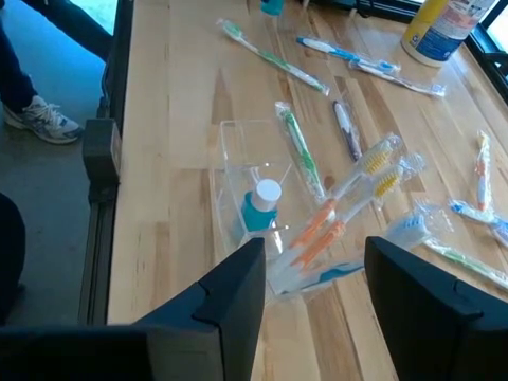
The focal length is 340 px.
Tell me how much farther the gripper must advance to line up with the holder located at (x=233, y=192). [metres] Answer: 0.273m
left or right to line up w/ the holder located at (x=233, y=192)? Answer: left
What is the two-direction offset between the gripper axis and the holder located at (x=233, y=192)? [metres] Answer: 0.073m to the left, then 0.087m down
